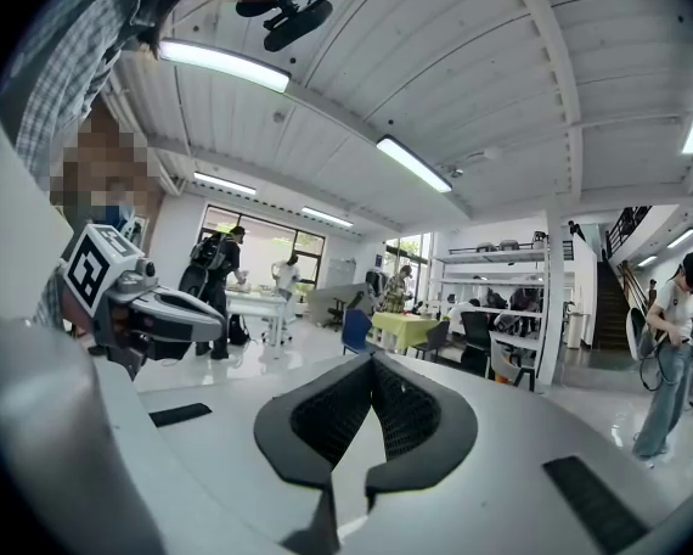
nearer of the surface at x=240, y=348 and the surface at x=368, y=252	the surface at x=240, y=348
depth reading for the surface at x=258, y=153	2.50 m
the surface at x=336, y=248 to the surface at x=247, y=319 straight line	3.08 m
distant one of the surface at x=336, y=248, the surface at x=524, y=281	the surface at x=336, y=248
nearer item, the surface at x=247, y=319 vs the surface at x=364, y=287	the surface at x=247, y=319
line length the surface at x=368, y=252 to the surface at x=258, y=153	4.18 m
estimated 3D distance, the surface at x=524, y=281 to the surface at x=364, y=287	4.10 m
